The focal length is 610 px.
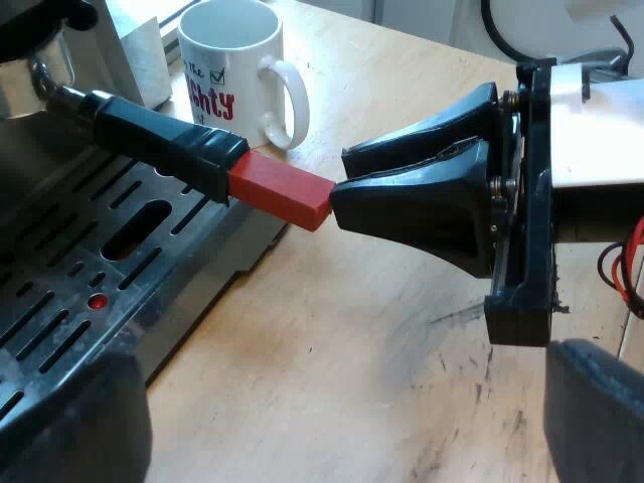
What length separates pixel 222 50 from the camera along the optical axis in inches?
17.67

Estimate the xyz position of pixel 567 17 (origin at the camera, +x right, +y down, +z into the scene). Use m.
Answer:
(0.496, -0.501, 1.289)

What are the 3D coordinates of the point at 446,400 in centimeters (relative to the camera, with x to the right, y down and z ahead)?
(7.1, 8.8, 37.5)

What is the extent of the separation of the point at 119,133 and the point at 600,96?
20.7 centimetres

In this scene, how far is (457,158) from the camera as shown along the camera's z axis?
0.23m

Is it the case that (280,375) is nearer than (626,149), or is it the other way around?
(626,149)

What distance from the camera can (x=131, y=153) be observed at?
0.959 ft

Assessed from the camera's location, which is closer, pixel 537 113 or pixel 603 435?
pixel 603 435

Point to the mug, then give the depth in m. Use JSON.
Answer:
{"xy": [227, 71], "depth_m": 0.462}

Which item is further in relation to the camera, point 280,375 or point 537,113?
point 280,375

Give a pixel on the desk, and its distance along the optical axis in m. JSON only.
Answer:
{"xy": [332, 342], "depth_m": 0.399}

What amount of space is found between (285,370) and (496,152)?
0.20 m

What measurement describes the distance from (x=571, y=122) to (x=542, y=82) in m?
0.02

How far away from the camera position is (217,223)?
0.39 m

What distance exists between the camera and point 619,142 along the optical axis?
211 mm

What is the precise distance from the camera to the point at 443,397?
1.234 feet

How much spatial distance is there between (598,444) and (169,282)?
0.958ft

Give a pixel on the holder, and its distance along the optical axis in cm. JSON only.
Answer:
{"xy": [151, 137], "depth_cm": 28.1}

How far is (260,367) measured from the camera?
38.5 centimetres

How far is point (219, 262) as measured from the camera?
0.39 meters
